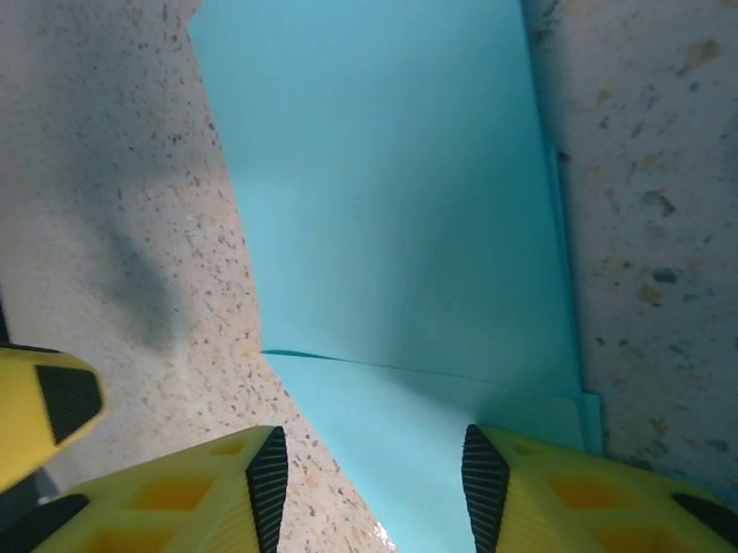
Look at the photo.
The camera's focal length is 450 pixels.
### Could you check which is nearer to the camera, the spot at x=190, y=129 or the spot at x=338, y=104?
the spot at x=338, y=104

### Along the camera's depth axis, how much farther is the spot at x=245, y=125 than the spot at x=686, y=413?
~0.060 metres

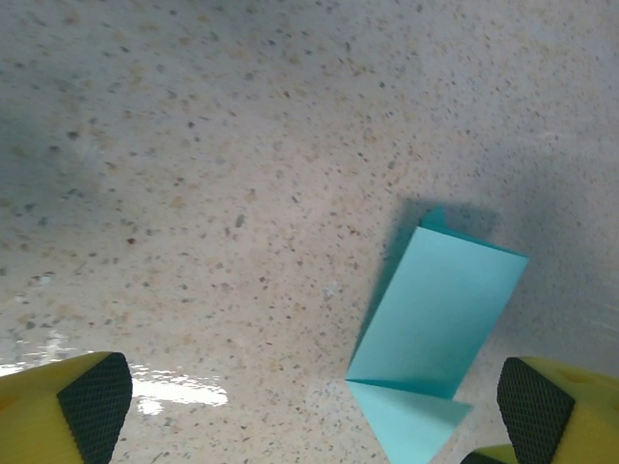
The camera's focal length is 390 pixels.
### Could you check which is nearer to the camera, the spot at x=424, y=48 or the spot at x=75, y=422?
the spot at x=75, y=422

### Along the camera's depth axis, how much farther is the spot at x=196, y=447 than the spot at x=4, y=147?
~0.065 metres

